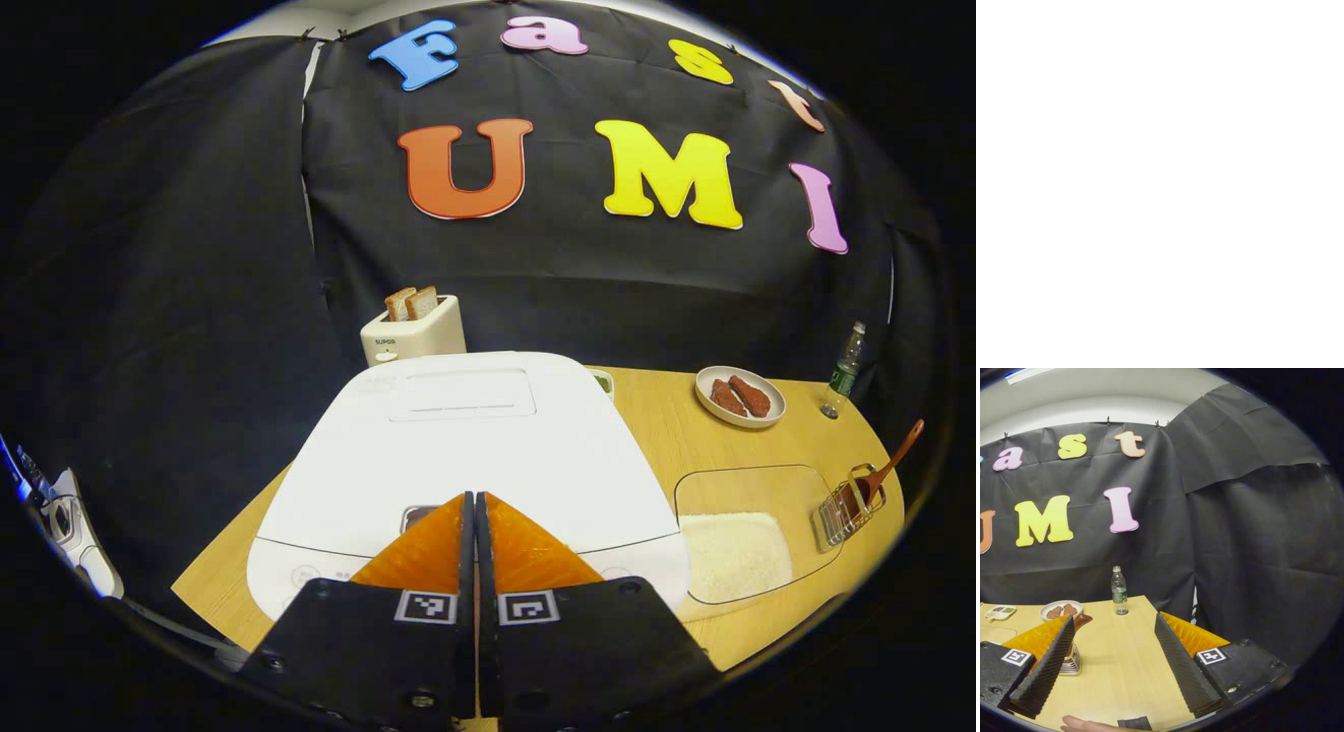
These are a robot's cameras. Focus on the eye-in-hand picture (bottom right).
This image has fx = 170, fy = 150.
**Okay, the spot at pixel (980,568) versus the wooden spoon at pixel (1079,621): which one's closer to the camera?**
The wooden spoon at pixel (1079,621).

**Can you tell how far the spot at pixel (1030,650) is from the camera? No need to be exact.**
About 0.06 meters.

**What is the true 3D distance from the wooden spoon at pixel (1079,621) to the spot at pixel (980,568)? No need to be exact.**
About 0.90 meters.

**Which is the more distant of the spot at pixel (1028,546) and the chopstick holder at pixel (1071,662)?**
The spot at pixel (1028,546).

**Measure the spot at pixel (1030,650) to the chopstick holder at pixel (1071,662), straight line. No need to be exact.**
About 0.31 meters.

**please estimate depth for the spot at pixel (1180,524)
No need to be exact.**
About 1.00 meters.

